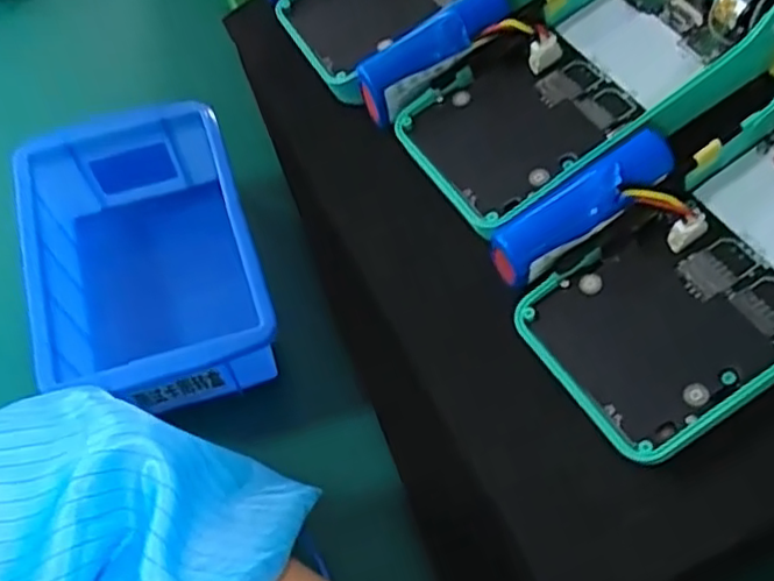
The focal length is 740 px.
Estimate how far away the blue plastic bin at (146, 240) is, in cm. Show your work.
Edges: (95, 120), (171, 411)
True span ≈ 14.3 cm
Span in pixels = √((171 − 95)² + (411 − 120)²) = 301 px
Depth = focal length × true span ÷ span in pixels = 740 × 14.3 ÷ 301 = 35.2 cm
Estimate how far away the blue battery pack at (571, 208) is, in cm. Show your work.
Edges: (496, 268), (667, 142)
True span ≈ 7.6 cm
Span in pixels = √((667 − 496)² + (268 − 142)²) = 212 px
Depth = focal length × true span ÷ span in pixels = 740 × 7.6 ÷ 212 = 26.5 cm
